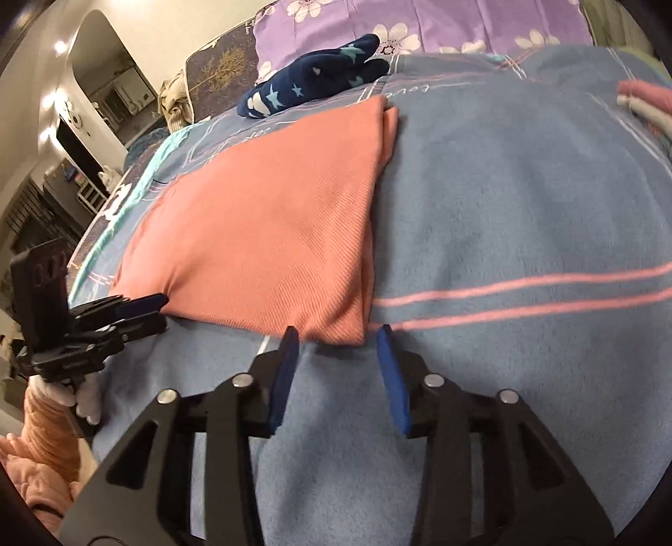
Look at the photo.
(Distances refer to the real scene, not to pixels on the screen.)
The distance of the spot at pixel (200, 380) from the spot at pixel (468, 248) is about eighteen centimetres.
The range from the camera to the spot at pixel (200, 380) is fourteen centimetres.
The vector from the spot at pixel (118, 251) to the spot at pixel (246, 157) has a length of forty-four centimetres.
Between the spot at pixel (246, 157) and the spot at pixel (468, 248), the nearer to the camera turns out to be the spot at pixel (468, 248).
